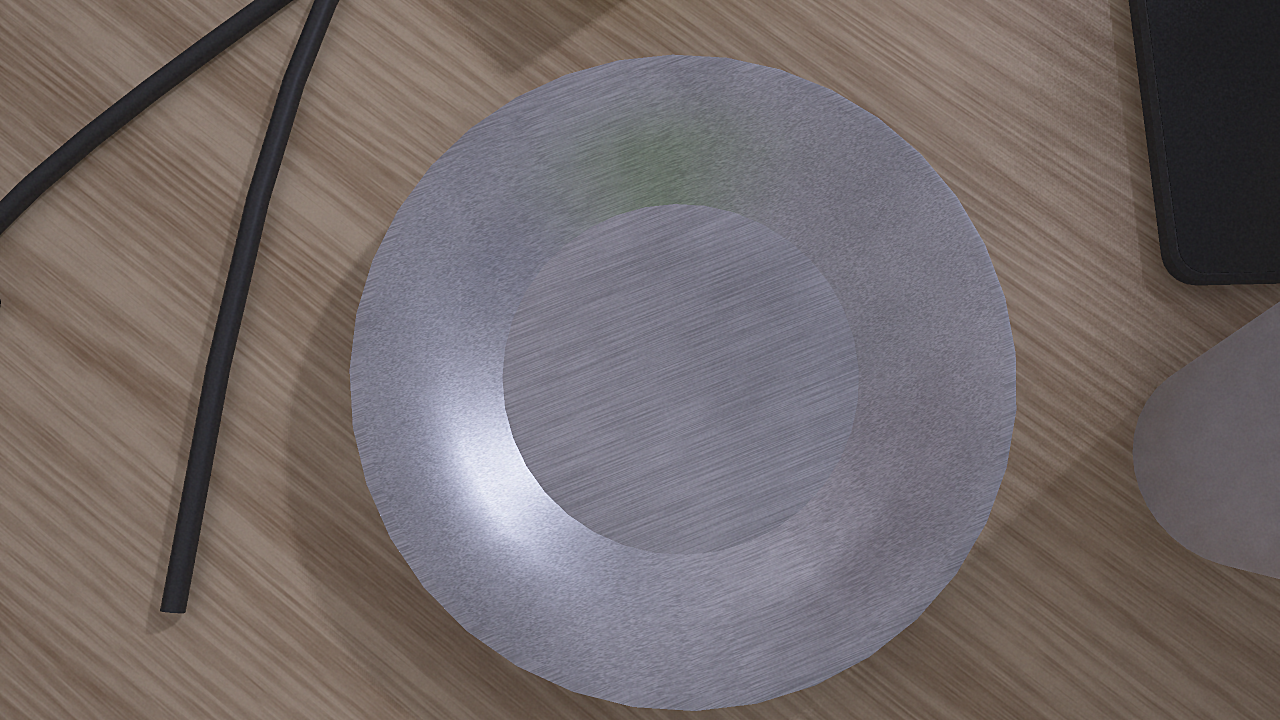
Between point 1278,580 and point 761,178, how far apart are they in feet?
0.625

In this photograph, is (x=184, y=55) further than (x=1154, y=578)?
Yes

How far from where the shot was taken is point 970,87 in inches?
12.75

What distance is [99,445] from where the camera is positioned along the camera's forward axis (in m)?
0.302

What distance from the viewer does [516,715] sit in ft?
0.941

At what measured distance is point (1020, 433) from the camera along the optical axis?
0.302m

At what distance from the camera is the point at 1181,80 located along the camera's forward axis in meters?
0.315

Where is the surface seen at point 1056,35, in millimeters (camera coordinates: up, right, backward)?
(105, 134, -327)

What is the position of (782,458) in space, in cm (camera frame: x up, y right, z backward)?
(-2.9, 4.2, -29.7)

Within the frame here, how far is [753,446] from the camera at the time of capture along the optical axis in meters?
0.298

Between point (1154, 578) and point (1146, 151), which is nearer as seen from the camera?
point (1154, 578)

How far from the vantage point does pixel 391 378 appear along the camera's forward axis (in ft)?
0.943

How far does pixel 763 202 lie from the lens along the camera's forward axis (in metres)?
0.310

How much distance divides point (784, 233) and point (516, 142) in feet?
0.280

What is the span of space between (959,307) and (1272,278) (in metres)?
0.099

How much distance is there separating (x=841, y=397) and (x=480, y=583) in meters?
0.117

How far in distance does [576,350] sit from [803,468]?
0.247 feet

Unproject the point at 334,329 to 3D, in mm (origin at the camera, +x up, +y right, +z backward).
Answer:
(9, -93, -309)

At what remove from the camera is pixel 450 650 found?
0.290 meters

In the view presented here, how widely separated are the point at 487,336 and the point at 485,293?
0.013 metres
